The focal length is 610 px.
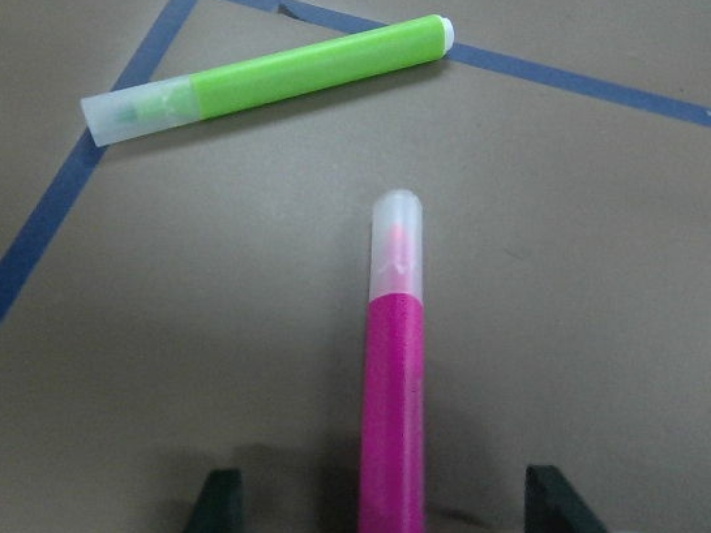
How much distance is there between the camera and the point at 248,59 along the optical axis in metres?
0.225

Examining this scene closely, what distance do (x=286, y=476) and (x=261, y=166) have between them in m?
0.100

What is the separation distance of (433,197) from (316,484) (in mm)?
99

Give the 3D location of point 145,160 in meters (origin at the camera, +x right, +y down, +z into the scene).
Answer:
(-0.069, -0.035, 0.198)

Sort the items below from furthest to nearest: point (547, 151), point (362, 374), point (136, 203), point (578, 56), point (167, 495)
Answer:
1. point (578, 56)
2. point (547, 151)
3. point (136, 203)
4. point (362, 374)
5. point (167, 495)

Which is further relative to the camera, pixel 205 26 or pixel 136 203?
pixel 205 26

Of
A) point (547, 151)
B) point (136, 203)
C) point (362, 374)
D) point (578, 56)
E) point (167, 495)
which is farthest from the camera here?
point (578, 56)

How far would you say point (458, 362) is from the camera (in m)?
0.174

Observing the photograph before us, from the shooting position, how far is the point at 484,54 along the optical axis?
0.778 ft

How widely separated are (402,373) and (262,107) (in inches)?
4.34

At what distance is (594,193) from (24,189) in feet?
0.612

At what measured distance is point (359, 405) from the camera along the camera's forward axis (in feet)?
0.543

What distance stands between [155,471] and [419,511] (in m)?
0.067

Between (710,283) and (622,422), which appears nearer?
(622,422)

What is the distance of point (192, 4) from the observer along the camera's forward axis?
236 millimetres

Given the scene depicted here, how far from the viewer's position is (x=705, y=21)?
0.851ft

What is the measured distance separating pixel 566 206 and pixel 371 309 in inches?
3.19

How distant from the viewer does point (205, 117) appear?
204 millimetres

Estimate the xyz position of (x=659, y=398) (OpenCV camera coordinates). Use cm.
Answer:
(8.7, 3.8, 17.5)

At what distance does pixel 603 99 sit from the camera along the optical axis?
231 mm

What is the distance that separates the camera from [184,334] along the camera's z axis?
0.561 ft

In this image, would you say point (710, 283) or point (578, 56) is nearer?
point (710, 283)

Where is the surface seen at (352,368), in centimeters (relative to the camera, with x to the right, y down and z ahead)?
(-0.1, 2.9, 17.1)
